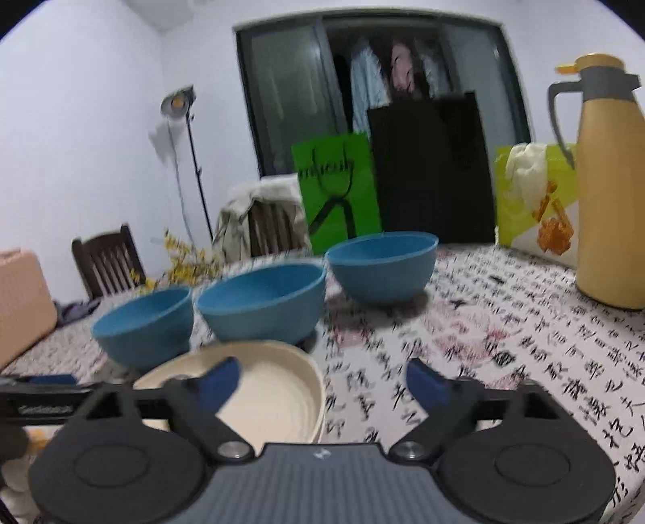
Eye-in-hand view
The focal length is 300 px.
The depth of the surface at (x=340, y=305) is 0.42 meters.
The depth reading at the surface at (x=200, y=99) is 1.67 meters.
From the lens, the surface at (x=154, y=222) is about 1.56 meters away.
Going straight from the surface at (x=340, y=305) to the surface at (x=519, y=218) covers 0.38 meters.
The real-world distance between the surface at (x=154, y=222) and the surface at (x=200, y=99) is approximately 0.96 meters.
